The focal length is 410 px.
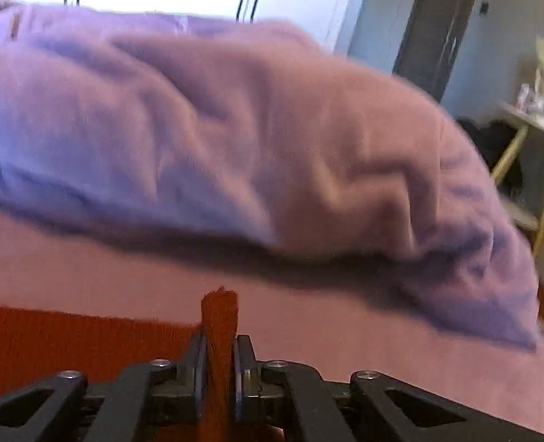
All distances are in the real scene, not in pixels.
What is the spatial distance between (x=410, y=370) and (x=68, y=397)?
0.228 m

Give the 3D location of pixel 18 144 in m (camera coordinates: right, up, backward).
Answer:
(-0.187, 0.060, -0.263)

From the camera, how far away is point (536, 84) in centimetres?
146.9

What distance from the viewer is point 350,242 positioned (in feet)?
0.947

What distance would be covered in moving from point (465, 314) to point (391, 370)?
9.4 cm

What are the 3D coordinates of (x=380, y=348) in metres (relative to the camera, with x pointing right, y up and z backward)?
(0.073, -0.082, -0.257)

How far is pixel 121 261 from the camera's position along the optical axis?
27.1cm

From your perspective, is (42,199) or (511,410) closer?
(511,410)

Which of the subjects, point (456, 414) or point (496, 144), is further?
point (496, 144)

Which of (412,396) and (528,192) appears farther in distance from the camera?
(528,192)

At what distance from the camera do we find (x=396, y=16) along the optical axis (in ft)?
10.455

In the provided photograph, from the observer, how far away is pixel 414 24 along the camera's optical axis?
10.392ft

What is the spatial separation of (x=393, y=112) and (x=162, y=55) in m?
0.178

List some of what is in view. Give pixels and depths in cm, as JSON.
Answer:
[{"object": "small side table", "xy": [541, 122], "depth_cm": 141.6}, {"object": "bunched lilac duvet", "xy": [158, 139], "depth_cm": 26.6}]

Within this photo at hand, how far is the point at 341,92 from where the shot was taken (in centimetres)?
28.2

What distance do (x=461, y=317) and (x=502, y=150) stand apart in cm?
180.3

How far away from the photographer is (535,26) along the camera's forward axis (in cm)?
178.1

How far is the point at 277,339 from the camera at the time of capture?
9.46 inches
